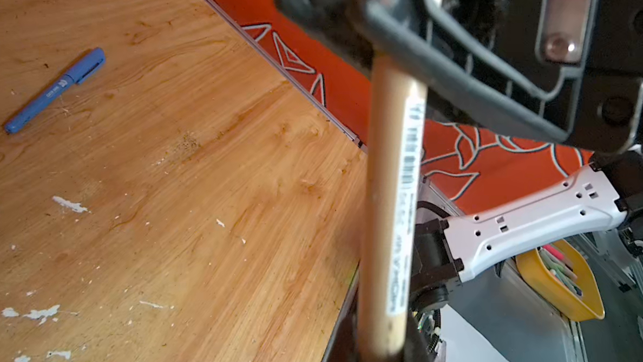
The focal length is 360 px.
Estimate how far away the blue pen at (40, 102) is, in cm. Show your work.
Real size ≈ 13.2 cm
Edges: (6, 131), (103, 51)
Apparent size = √((103 − 6)² + (131 − 51)²) = 126 px
Depth = focal length × real size / apparent size = 360 × 13.2 / 126 = 37.7 cm
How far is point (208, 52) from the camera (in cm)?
57.2
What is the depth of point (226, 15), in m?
0.669
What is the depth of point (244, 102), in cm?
56.0
